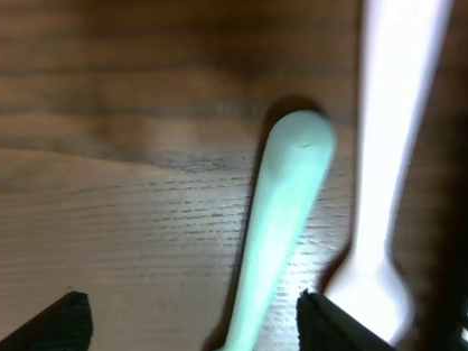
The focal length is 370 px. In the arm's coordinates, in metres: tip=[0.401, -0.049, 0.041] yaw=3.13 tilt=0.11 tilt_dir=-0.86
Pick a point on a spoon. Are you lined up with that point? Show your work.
Spoon: pixel (300, 141)
Spot straight below the gripper: (196, 225)
Error right in the picture ≈ 0.034 m
Error up in the picture ≈ 0.035 m
Picture right, in the arm's axes = (cos(yaw), sin(yaw)) = (cos(3.13), sin(3.13)) = (-1.000, 0.012)
Picture up, in the arm's axes = (-sin(yaw), cos(yaw)) = (-0.012, -1.000)
Move = error right * picture right + error up * picture up = 0.034 * (-1.000, 0.012) + 0.035 * (-0.012, -1.000) = (-0.034, -0.035) m
Target = tip + move = (0.401, -0.049) + (-0.034, -0.035) = (0.367, -0.084) m
Distance to move = sqrt((-0.034)^2 + (-0.035)^2) = 0.049 m
Lined up (within 0.02 m)? 0.049 >= 0.02, so no
